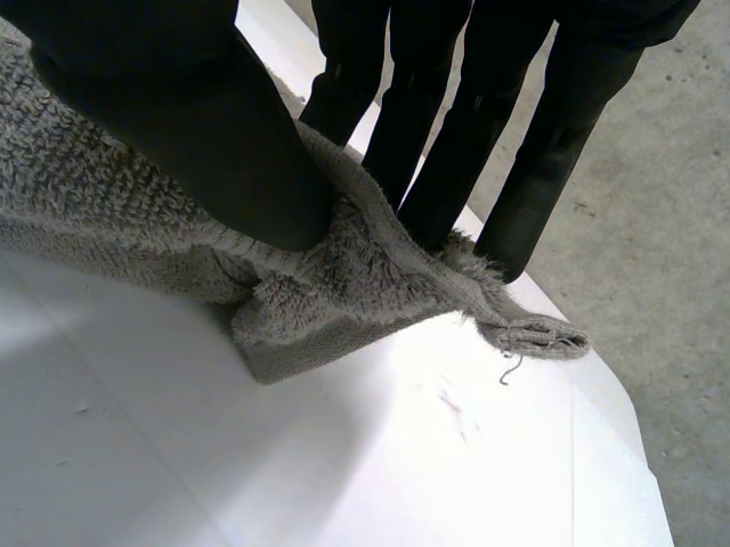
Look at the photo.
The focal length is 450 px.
Tell me the distance from the viewpoint to the towel seen at 136,215. (Unit: centimetres) -> 13.4 centimetres
how far away is pixel 439,396 from the camera in this shot
(Unit: centimetres) -> 27.3 centimetres
How far is pixel 92,389 from where the picture was taken, in centimetres? -> 14.3 centimetres
Between the towel seen at 136,215 and pixel 97,259, what's the distance, in centimetres? -> 3.7 centimetres
Determine whether pixel 91,529 or pixel 97,259 is closer to the camera. -> pixel 91,529
Looking at this photo, what's the depth of pixel 55,376, in centimetres? -> 13.7 centimetres
Identify whichever of pixel 525,105 and pixel 154,478 lies farther from the camera. -> pixel 525,105
How distant is pixel 91,529 from pixel 154,478, in centimetres? -> 2.1 centimetres
